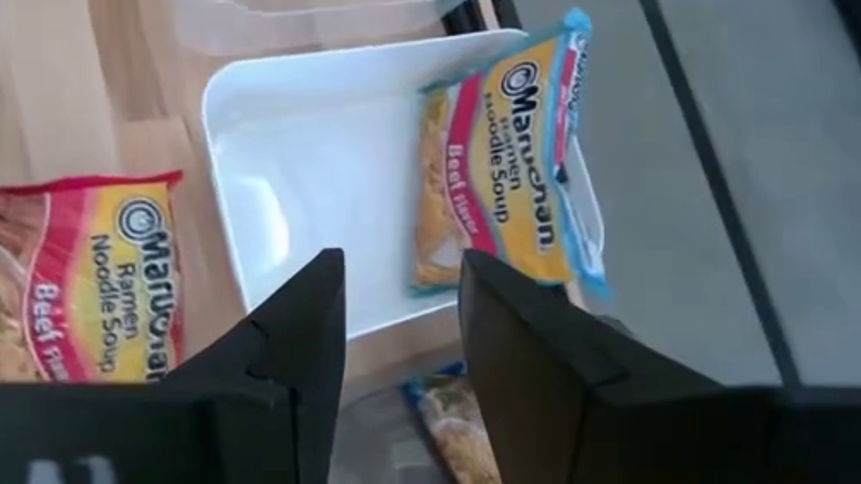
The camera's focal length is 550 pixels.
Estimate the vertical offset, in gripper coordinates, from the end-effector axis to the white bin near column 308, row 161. 5.2 cm down
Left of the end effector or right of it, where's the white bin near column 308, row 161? left
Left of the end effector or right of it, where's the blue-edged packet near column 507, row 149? right
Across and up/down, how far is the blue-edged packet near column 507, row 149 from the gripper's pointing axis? 7.0 cm to the right, 3.1 cm down
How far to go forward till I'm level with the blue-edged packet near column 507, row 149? 17.9 cm
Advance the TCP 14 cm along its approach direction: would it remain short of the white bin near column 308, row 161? yes
